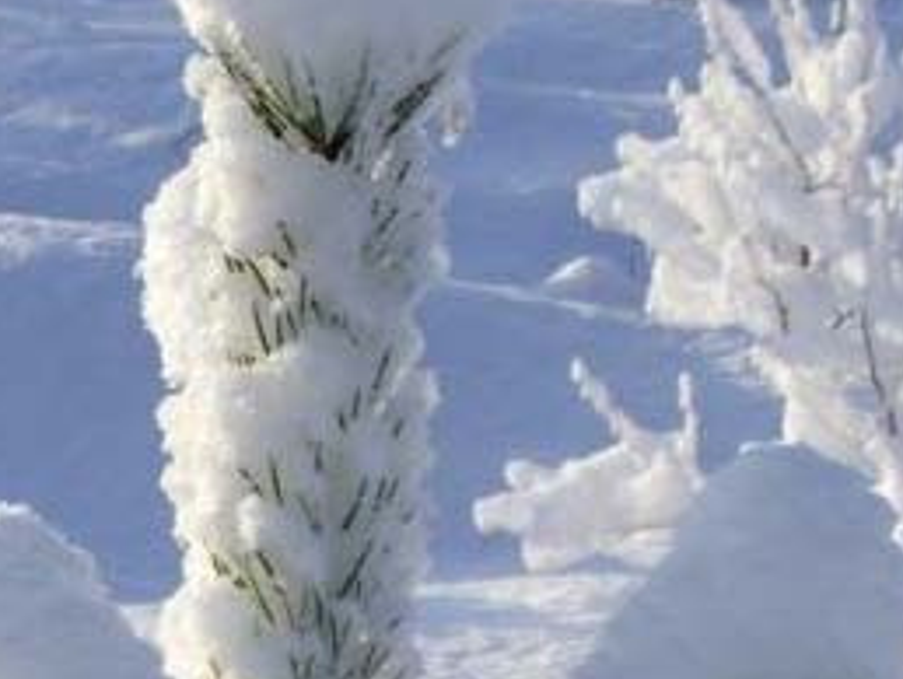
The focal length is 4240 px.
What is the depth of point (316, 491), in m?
1.458
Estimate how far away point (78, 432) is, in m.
5.292
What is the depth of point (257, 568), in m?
1.471
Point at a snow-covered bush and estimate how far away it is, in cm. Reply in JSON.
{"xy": [600, 488], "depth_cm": 411.5}
